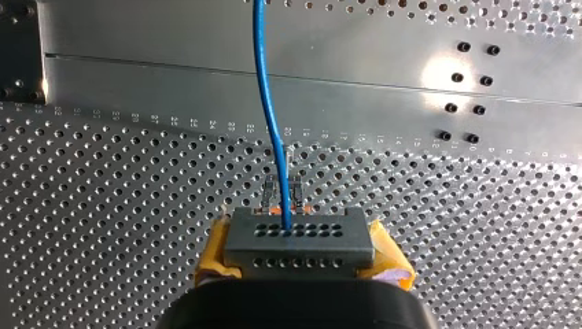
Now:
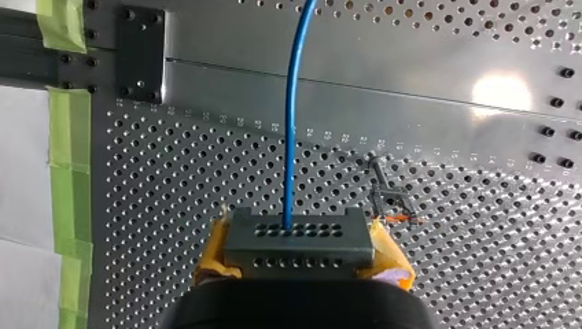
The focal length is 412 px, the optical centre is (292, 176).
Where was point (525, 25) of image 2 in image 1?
[418, 0]
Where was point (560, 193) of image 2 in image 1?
[470, 169]
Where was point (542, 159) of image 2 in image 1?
[448, 136]
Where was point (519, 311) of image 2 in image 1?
[442, 290]
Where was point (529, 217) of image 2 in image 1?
[441, 195]
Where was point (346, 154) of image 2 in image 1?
[253, 144]
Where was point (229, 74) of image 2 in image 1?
[117, 67]
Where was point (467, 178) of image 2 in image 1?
[376, 161]
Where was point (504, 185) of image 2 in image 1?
[413, 165]
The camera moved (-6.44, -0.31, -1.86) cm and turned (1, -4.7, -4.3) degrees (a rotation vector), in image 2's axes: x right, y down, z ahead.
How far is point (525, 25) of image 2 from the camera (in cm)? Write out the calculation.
Match in image 1: (418, 0)
Lens distortion: small
Without the rotation = (418, 0) rotated by (-1, 4.7, 4.3) degrees = (468, 15)
Parallax in x = 468 - 525 = -57 px
Pixels from centre = 468 - 292 = 176 px
Depth = (focal length * move right - pixels from centre * move ahead) / parallax = (412 * (-6.44) - 176 * (-1.86)) / (-57) = (-2653.28 - (-327.36)) / (-57) = -2325.92 / (-57) = 40.8 cm
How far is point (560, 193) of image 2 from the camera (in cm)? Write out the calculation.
Match in image 1: (470, 169)
Lens distortion: small
Without the rotation = (470, 169) rotated by (-1, 4.7, 4.3) degrees = (511, 191)
Parallax in x = 511 - 560 = -49 px
Pixels from centre = 511 - 292 = 219 px
Depth = (focal length * move right - pixels from centre * move ahead) / parallax = (412 * (-6.44) - 219 * (-1.86)) / (-49) = (-2653.28 - (-407.34)) / (-49) = -2245.94 / (-49) = 45.8 cm
